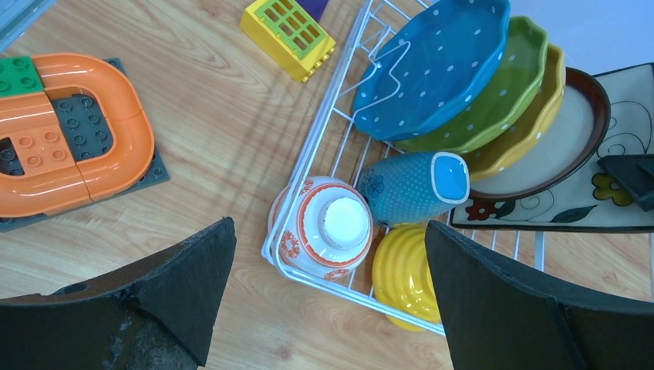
<question>How far does the camera sit from the spot at pixel (193, 292)?</question>
<answer>10.3 centimeters</answer>
<question>Estimate how far from the lens the spot at pixel (227, 290) is.</question>
<answer>32.8 centimeters</answer>
<question>closest to cam between the spot at pixel (128, 288) and the spot at pixel (185, 196)?</question>
<answer>the spot at pixel (128, 288)</answer>
<question>The spot at pixel (193, 292) to the spot at pixel (528, 113), how far?</question>
<answer>34.1 centimeters</answer>
<question>Work out how far the spot at pixel (489, 216) is from the camera's viewpoint.</question>
<answer>41.8 centimeters</answer>
<question>What's the z-distance of the spot at pixel (261, 191) from the camera?</question>
<answer>36.5 centimeters</answer>
<question>how far is it the spot at pixel (489, 216) to the spot at pixel (227, 290)</question>
<answer>32.1 centimeters</answer>
